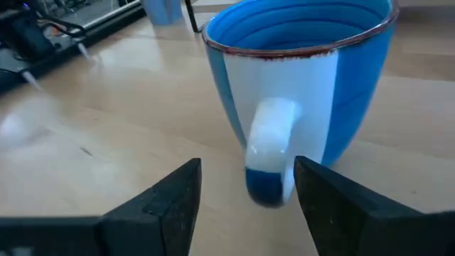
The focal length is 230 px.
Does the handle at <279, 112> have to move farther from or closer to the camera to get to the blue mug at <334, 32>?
farther

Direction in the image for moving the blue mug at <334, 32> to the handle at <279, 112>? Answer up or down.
down

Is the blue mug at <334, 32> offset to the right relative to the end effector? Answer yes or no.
yes

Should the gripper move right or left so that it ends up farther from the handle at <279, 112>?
left

